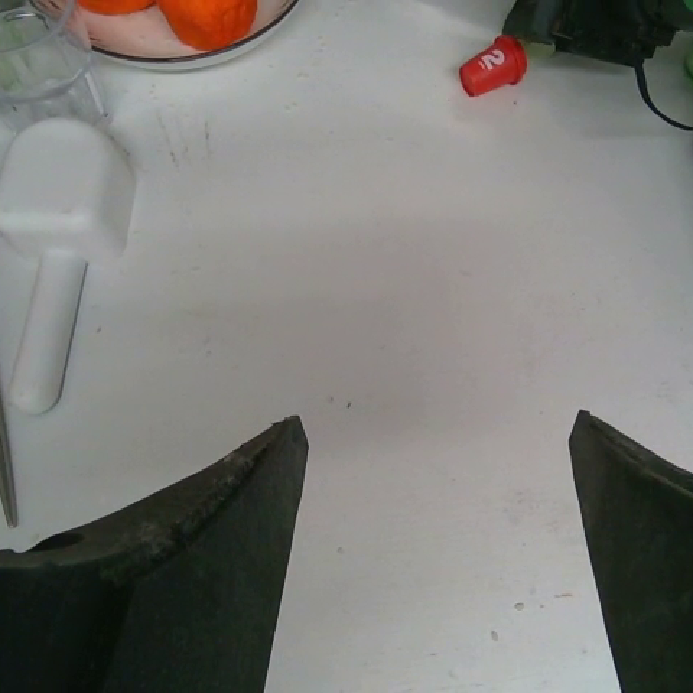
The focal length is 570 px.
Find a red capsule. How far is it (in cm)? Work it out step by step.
Position in the image: (493, 65)
Opposite edges: (460, 83), (525, 51)
Size in the image = √((525 − 460)² + (83 − 51)²) = 72 px
Real size ≈ 5.3 cm
Depth = focal length × real size / size in the image = 570 × 5.3 / 72 = 42.0 cm
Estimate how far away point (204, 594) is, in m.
0.087
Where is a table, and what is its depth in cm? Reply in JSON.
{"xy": [400, 288], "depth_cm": 37.1}
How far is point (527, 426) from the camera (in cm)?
34.1
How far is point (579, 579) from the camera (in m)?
0.311
